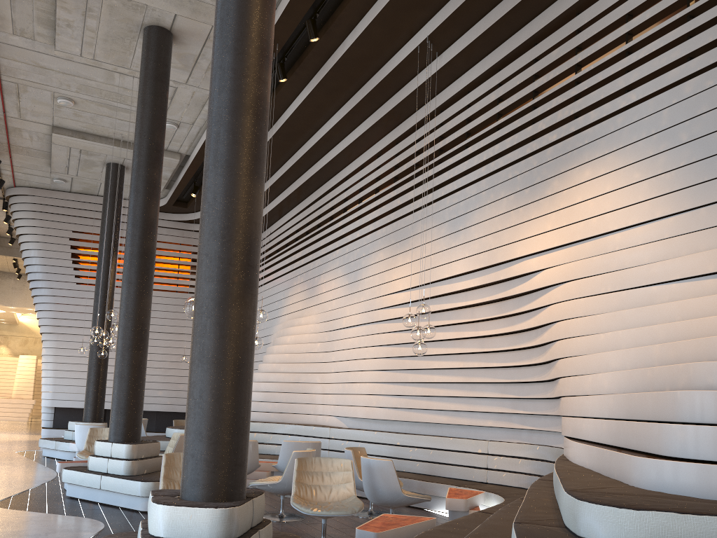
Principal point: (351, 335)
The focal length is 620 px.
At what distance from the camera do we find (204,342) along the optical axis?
11.6ft

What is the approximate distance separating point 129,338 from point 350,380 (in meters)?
3.55

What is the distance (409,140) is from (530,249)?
342 cm

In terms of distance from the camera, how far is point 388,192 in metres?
9.39

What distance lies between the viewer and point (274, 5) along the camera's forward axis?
3899mm

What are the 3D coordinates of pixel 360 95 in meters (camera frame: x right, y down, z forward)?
(0.13, -3.42, 8.80)

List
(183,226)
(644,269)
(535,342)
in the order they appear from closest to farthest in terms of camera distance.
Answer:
1. (644,269)
2. (535,342)
3. (183,226)

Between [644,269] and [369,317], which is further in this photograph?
[369,317]

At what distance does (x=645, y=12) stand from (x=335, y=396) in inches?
267

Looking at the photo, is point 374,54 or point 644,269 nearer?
point 644,269

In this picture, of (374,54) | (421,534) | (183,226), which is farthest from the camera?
(183,226)

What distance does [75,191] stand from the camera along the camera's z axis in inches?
593

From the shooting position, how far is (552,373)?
6201 mm

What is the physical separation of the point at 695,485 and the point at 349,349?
7.25 meters

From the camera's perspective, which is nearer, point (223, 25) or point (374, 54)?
point (223, 25)

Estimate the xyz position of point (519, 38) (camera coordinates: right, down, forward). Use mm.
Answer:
(1820, -3219, 6695)

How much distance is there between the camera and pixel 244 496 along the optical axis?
3.58m

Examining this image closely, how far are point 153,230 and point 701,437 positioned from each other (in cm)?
656

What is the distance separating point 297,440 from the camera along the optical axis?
33.4 ft

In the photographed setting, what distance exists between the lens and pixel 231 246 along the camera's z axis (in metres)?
3.58

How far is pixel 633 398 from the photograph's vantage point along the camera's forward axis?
13.1 feet

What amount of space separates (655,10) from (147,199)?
228 inches

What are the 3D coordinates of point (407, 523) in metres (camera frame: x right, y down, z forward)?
(0.45, 1.49, 4.89)
